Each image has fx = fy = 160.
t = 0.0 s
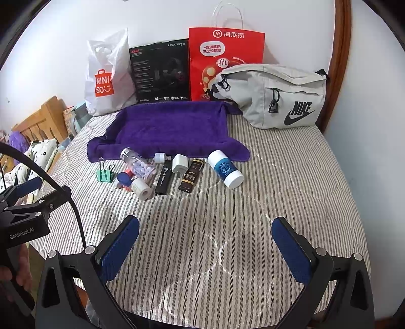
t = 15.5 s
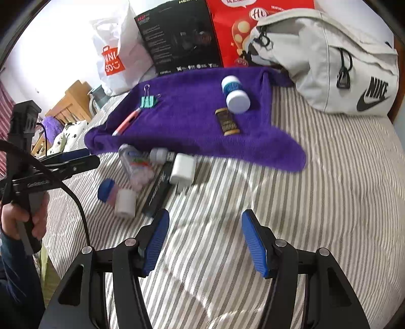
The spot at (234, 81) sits 228 mm from the camera.
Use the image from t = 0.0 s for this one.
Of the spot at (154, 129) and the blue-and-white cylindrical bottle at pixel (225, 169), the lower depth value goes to the blue-and-white cylindrical bottle at pixel (225, 169).
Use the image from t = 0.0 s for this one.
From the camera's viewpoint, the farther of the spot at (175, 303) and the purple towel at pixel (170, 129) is the purple towel at pixel (170, 129).
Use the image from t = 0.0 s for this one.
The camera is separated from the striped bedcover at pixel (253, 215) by 250 mm.
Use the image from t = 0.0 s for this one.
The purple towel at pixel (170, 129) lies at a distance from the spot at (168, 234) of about 279 mm.
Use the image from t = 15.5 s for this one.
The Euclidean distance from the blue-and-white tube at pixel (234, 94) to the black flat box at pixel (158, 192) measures 174 mm.
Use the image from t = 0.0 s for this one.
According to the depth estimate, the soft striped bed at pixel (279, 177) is 303 mm from the camera.
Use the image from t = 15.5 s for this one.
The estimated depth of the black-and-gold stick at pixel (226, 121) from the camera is 214 mm.
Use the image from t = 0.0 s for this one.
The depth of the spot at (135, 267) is 190 mm.
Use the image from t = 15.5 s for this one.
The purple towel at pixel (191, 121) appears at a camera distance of 249 mm.
